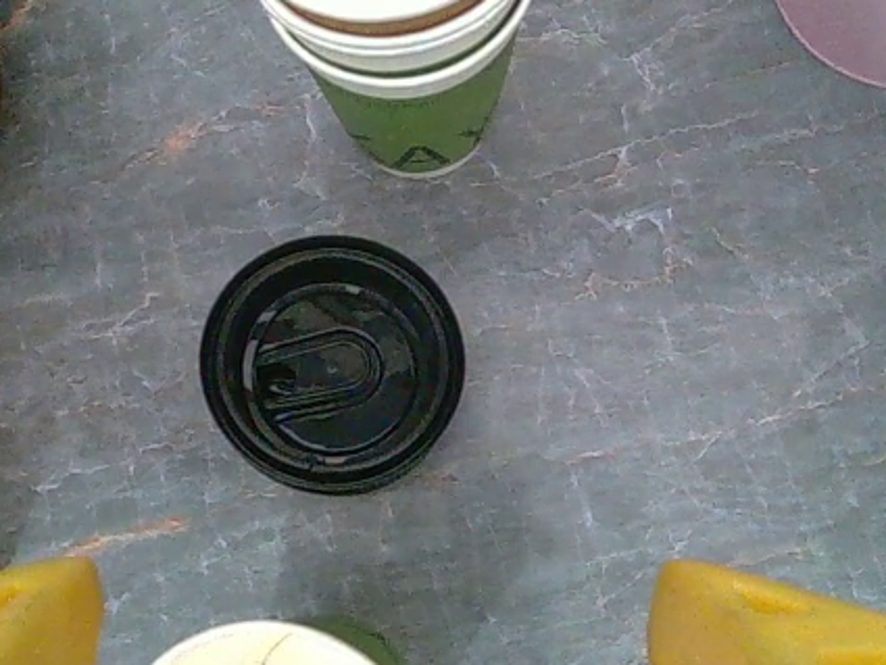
Best lateral move for the gripper to line up with the black lid near (x=332, y=351): left.
Side of the lidless green cup near (x=420, y=124) the gripper is on (as seen in the image): left
the on-screen vertical direction for getting the black lid near (x=332, y=351) to the lidless green cup near (x=420, y=124) is up
